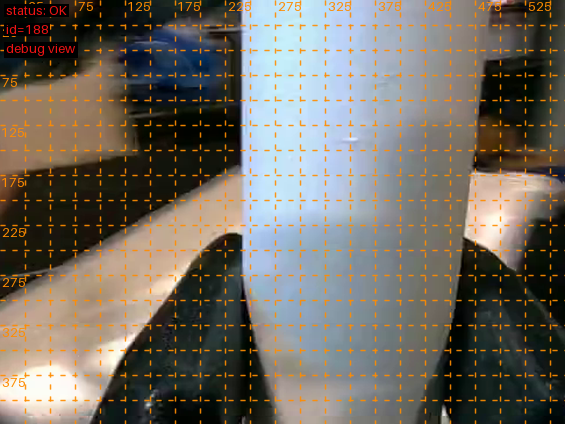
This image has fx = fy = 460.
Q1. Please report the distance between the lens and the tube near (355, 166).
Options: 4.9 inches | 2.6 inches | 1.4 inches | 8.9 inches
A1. 2.6 inches

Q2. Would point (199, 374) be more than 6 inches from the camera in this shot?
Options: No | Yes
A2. No

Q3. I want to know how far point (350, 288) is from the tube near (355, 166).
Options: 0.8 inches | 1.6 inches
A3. 0.8 inches

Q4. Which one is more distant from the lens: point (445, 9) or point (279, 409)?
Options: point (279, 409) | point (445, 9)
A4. point (279, 409)

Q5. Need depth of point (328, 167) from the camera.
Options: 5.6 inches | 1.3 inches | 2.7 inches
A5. 2.7 inches

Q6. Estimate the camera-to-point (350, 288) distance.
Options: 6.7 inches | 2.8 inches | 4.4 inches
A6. 2.8 inches

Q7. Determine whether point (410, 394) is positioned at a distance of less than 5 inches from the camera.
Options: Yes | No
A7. Yes

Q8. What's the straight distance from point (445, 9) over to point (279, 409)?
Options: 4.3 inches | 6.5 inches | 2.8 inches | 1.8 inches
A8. 2.8 inches

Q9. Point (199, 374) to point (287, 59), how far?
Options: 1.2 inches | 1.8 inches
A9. 1.8 inches

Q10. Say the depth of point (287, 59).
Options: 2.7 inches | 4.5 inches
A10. 2.7 inches

